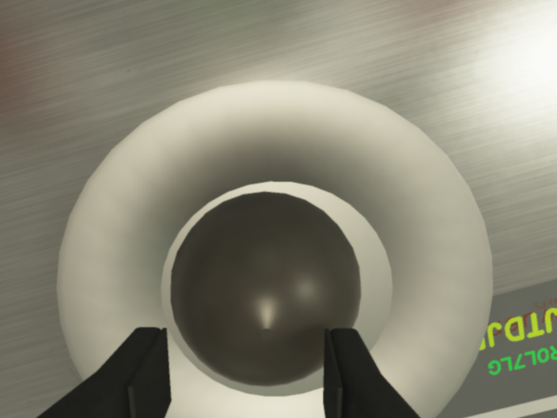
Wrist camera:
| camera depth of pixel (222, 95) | 5.8 inches |
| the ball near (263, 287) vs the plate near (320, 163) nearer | The ball |
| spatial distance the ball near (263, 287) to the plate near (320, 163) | 2.8 inches |
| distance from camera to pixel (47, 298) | 7.0 inches |
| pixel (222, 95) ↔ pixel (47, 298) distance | 4.9 inches |
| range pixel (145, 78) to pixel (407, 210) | 4.8 inches |
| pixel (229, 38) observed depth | 6.2 inches |
